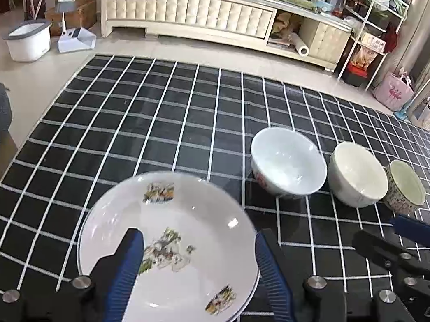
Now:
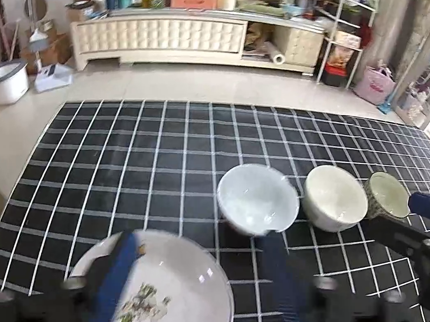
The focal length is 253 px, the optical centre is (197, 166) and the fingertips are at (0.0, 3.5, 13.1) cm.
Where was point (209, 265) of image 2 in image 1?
[238, 216]
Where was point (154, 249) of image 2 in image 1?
[182, 194]
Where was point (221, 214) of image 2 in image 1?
[250, 170]
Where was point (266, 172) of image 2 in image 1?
[296, 137]
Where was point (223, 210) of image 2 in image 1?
[255, 165]
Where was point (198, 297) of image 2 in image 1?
[224, 249]
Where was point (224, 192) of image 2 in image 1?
[255, 149]
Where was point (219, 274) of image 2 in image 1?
[247, 226]
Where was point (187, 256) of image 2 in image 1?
[215, 204]
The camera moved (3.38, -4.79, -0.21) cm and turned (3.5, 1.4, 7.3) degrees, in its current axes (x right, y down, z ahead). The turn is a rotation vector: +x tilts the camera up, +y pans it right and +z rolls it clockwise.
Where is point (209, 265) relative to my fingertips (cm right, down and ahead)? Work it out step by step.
In image 1: (238, 216)
Lens distortion: too large to triangulate
Estimated depth ~ 26.9 cm
Right of the camera ~ 1.3 cm
Down from the camera ~ 11.2 cm
From the fingertips = (right, down, depth) - fingertips = (1.3, 11.2, 26.9) - (0.0, 3.5, 13.1) = (1.3, 7.7, 13.8) cm
Is that point where the fingertips would close? no
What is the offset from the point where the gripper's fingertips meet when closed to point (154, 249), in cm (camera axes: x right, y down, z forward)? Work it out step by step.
In image 1: (182, 194)
Lens distortion: too large to triangulate
Estimated depth ~ 28.9 cm
Right of the camera ~ -5.1 cm
Down from the camera ~ 10.0 cm
From the fingertips = (right, down, depth) - fingertips = (-5.1, 10.0, 28.9) - (0.0, 3.5, 13.1) = (-5.1, 6.5, 15.8) cm
Is that point where the fingertips would close? no
